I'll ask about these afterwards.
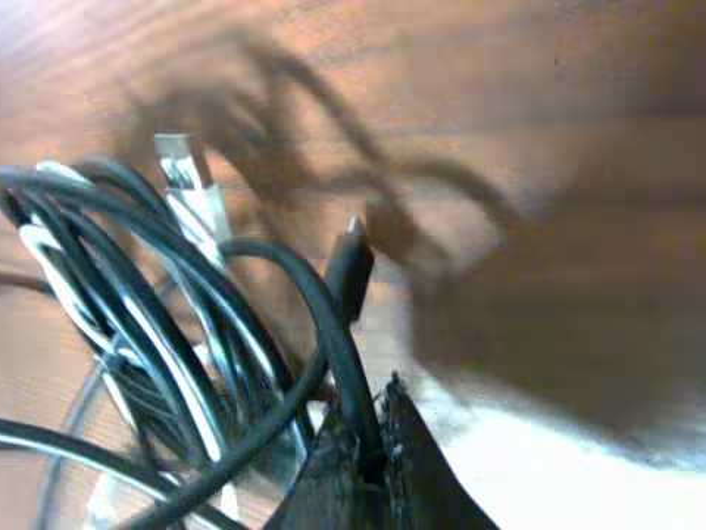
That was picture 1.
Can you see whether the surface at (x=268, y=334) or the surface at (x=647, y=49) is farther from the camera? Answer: The surface at (x=268, y=334).
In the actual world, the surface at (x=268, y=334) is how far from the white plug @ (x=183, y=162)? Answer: 6.0 cm.
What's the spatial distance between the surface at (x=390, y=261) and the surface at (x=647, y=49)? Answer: 6.4 cm.
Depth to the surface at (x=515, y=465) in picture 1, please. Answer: 10.3 cm.
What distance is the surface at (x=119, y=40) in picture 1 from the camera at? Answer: 16.3 cm.
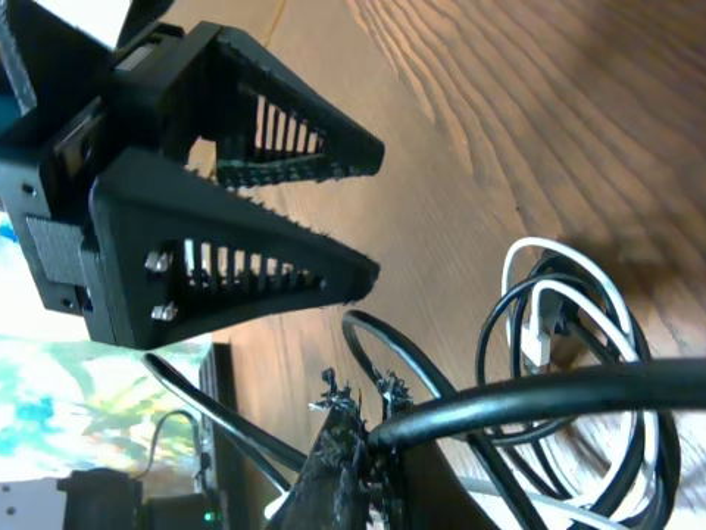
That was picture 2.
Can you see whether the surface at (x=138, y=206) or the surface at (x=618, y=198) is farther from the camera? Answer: The surface at (x=618, y=198).
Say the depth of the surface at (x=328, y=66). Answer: 49.1 cm.
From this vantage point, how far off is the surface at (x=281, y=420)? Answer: 44.0 cm.
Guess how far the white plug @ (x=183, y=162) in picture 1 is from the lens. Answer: 14.6 cm.
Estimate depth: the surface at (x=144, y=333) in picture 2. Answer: 13.6 cm.
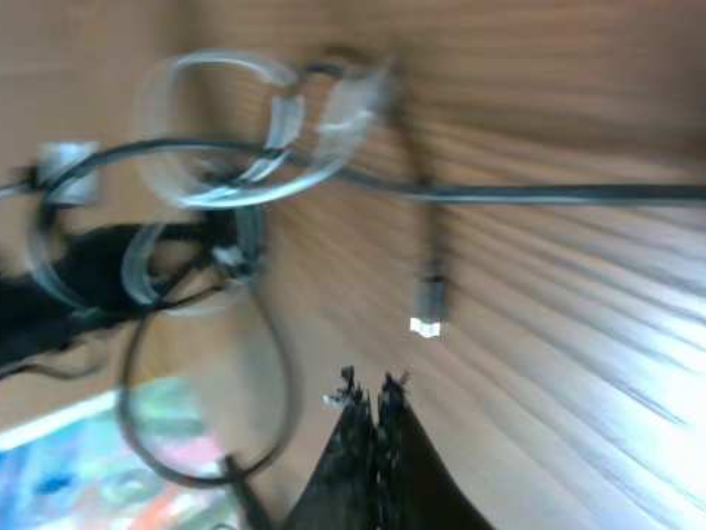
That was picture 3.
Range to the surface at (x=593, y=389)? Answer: 13.2 cm.
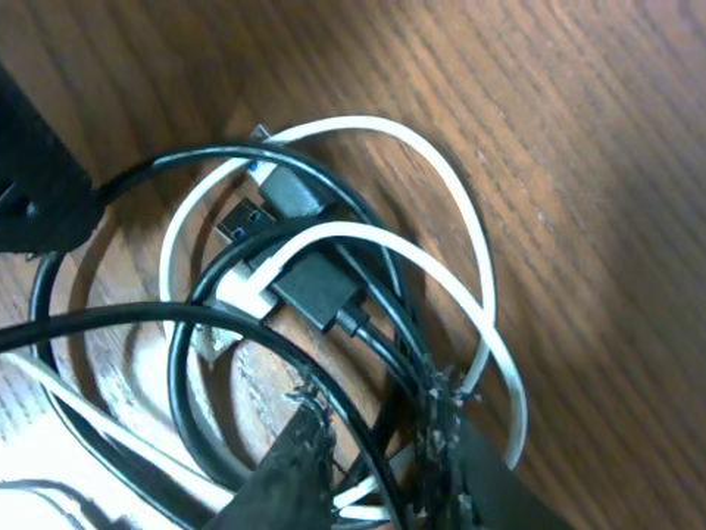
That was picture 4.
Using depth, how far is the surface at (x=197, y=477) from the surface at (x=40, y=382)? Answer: 4.7 cm.
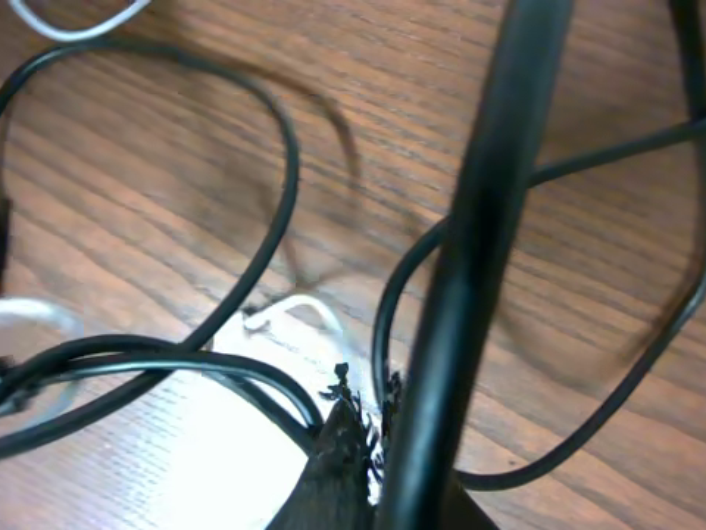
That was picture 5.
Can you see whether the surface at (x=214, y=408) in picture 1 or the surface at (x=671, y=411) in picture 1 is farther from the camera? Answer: The surface at (x=214, y=408) in picture 1.
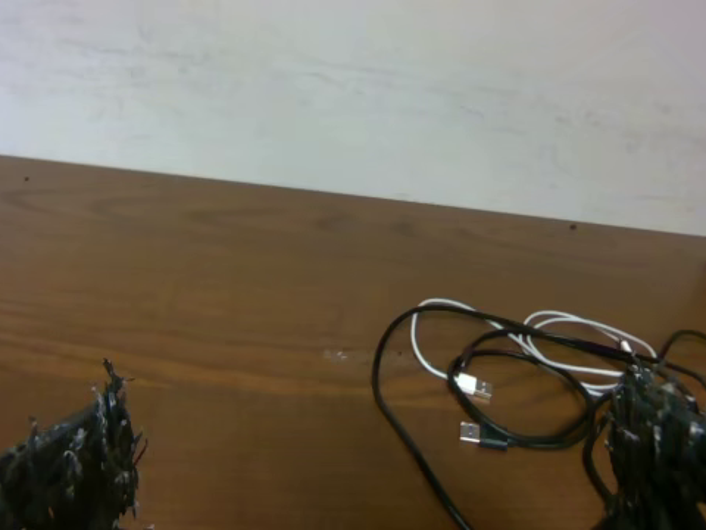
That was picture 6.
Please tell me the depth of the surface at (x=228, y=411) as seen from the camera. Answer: 30.1 cm.
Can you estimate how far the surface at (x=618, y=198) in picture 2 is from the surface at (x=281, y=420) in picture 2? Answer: 34.4 cm.
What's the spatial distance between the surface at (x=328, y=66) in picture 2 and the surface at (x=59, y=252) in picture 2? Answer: 42.1 cm.
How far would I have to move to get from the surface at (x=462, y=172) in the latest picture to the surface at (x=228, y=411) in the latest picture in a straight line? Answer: 43.6 cm.
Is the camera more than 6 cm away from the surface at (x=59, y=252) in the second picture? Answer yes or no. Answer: Yes.
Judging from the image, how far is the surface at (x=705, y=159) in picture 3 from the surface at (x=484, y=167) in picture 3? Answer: 5.8 cm.
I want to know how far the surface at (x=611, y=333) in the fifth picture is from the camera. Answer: 16.8 cm.
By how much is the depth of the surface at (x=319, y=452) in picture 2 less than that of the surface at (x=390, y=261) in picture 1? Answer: 3.9 cm.
